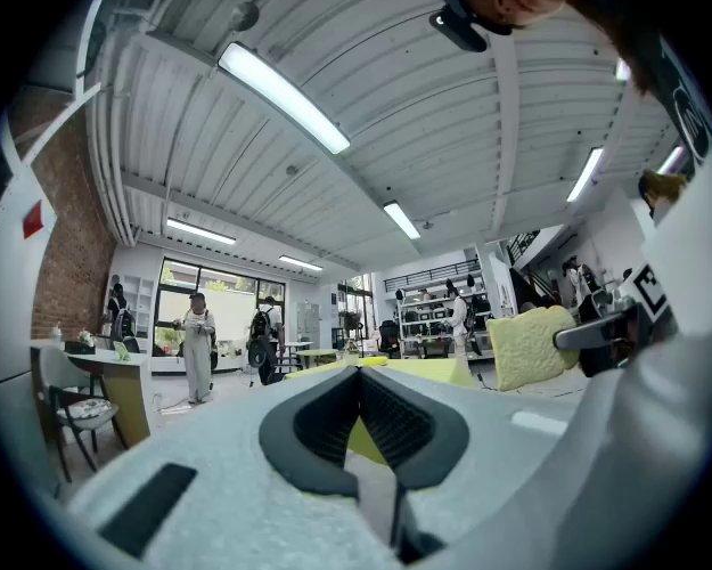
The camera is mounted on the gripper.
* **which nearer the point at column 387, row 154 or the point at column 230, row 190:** The point at column 387, row 154
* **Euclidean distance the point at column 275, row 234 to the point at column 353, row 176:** 1.9 m
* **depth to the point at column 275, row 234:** 3.0 m
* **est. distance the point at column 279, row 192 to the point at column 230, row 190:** 0.8 m
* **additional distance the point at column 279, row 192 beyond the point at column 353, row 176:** 0.4 m
